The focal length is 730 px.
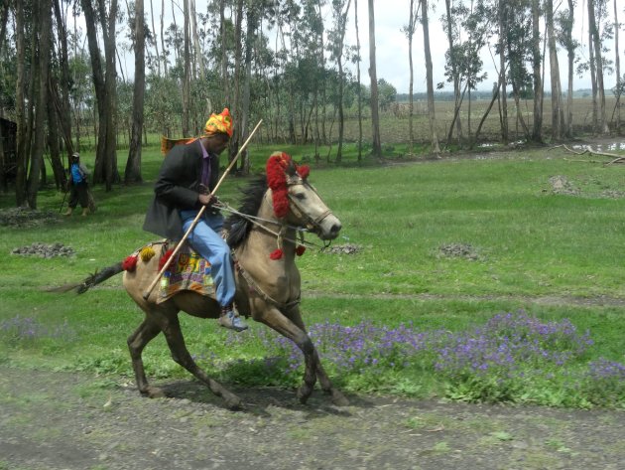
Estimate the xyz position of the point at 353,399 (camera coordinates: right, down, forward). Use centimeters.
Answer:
(42, 168, 749)

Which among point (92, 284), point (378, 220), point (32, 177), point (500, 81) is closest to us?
point (92, 284)

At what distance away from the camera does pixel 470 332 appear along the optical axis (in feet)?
35.9

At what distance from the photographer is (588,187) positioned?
2761 cm

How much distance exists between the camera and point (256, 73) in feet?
219

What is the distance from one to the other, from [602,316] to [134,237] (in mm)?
13620

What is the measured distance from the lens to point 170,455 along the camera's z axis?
6.25m

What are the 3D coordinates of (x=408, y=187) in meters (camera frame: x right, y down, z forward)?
(3.99, -1.98, 30.58)

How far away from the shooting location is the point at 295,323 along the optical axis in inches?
294

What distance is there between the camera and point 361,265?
684 inches

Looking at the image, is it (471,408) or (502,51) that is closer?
(471,408)

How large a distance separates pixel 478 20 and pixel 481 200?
2962 centimetres

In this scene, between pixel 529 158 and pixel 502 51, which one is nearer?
pixel 529 158

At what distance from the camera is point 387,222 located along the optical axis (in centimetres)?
2262

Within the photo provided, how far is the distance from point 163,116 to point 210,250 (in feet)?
207

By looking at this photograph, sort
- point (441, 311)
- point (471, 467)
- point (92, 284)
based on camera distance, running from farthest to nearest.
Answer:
point (441, 311) → point (92, 284) → point (471, 467)

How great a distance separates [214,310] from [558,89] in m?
49.2

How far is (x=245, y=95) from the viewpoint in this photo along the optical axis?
1544 inches

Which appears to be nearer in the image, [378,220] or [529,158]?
[378,220]

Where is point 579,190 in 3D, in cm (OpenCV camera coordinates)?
(983, -164, 2697)

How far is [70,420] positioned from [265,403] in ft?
6.25

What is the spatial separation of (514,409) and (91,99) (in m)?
77.0

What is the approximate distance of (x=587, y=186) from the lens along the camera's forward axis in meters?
27.8
